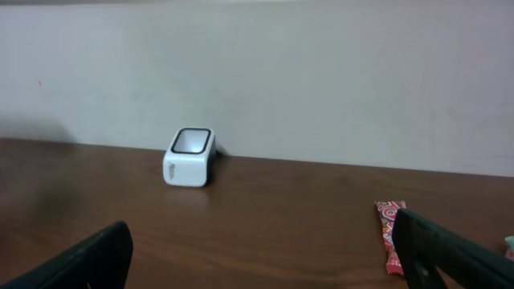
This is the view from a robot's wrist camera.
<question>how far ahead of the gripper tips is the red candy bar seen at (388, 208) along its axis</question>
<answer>roughly 0.267 meters</answer>
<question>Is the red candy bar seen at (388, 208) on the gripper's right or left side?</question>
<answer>right</answer>
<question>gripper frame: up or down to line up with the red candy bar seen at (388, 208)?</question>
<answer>down</answer>
